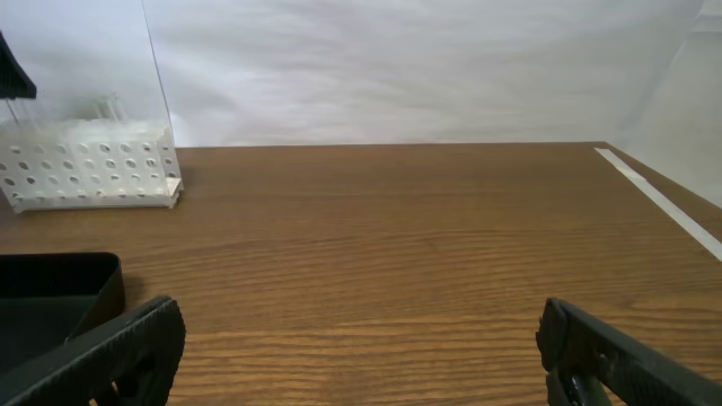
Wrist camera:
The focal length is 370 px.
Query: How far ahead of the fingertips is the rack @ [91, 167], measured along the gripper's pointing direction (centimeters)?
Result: ~31.0 centimeters.
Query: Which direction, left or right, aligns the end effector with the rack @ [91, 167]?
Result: Left.
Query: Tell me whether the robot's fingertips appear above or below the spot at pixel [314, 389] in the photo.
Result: Above.
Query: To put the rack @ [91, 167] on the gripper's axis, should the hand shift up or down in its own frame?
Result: Down.
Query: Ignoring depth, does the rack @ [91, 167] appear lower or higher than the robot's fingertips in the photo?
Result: Higher.
